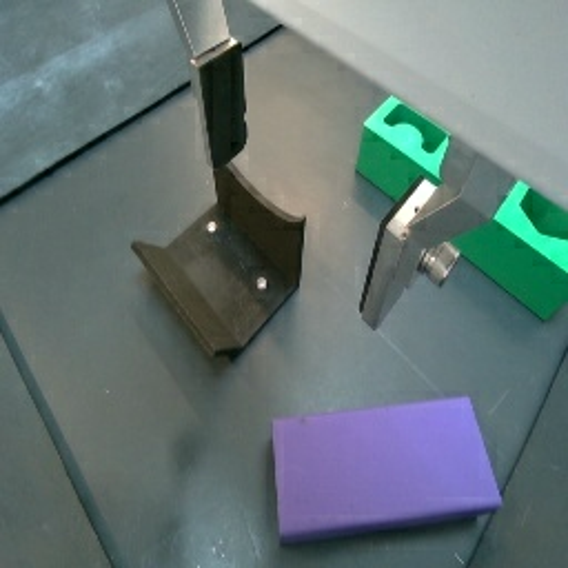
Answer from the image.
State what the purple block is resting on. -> The purple block is resting on a dark grey flat surface.
What's the camera's distance to the spot at pixel column 27, row 307? [centimeters] -> Its depth is about 32.8 centimeters.
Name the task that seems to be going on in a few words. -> Robotic block handling or assembly
Which has the larger depth value, the dark floor @ column 356, row 373 or the spot @ column 396, row 156? -> That's the spot @ column 396, row 156.
Calculate the distance from the fixture @ column 222, row 278 to the dark floor @ column 356, row 373. [centimeters] -> I get 14.2 centimeters.
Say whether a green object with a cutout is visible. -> Yes, a green object with a cutout is visible.
depth from camera for the fixture @ column 222, row 278
[centimeters] -> I'd estimate 33.8 centimeters.
